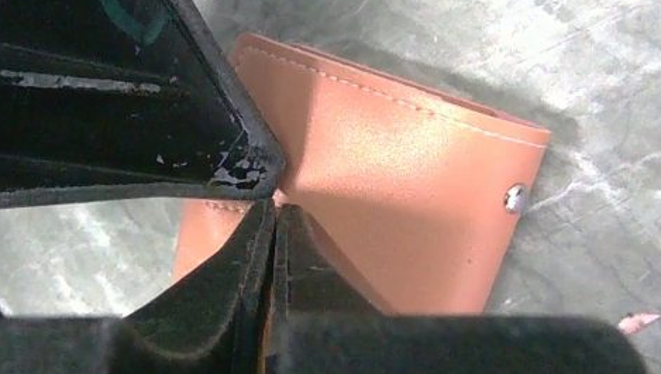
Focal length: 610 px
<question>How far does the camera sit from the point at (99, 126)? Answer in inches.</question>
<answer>4.7 inches</answer>
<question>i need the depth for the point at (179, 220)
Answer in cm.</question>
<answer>19.1 centimetres</answer>
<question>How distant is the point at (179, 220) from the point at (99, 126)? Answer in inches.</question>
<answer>3.0 inches</answer>
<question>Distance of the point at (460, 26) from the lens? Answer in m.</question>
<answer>0.144 metres</answer>
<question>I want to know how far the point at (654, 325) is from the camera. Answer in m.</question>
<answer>0.142 metres</answer>
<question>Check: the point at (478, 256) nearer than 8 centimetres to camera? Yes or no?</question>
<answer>No</answer>
